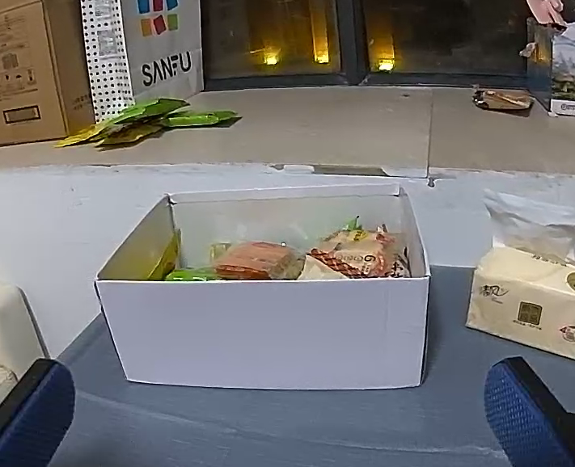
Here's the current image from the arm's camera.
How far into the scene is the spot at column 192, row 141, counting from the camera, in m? 0.765 meters.
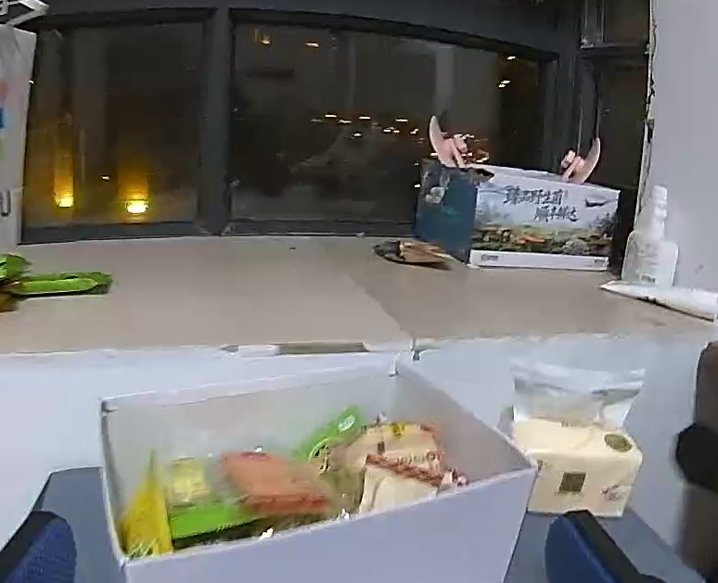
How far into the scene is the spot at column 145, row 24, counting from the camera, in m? 0.908 meters.
